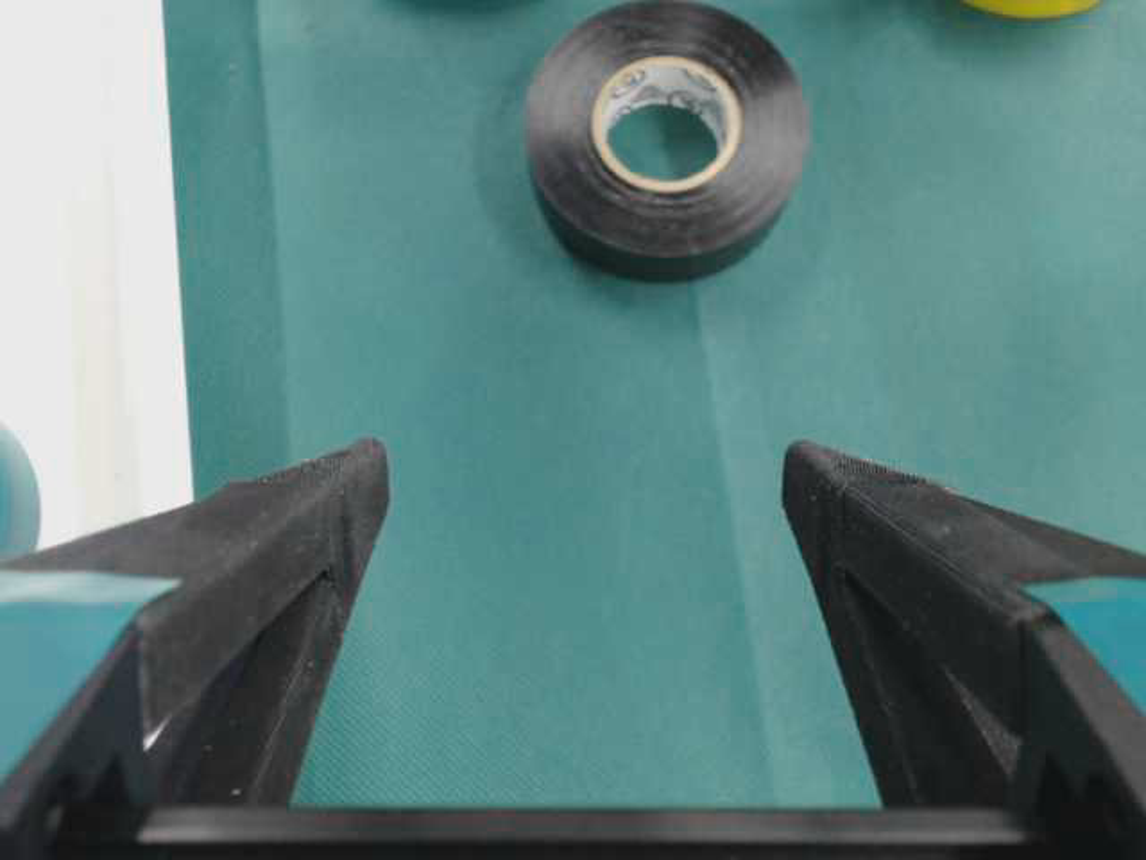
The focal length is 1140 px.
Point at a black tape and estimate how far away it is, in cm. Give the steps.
Location: (634, 232)
Edges: (529, 139), (806, 139)
Apparent span = 806 - 529 = 277 px
Real span ~ 6.9 cm
Distance from the camera = focal length * real span / apparent span = 1140 * 6.9 / 277 = 28.4 cm
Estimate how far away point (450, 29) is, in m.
0.31
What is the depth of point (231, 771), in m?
0.12
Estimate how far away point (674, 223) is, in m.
0.28
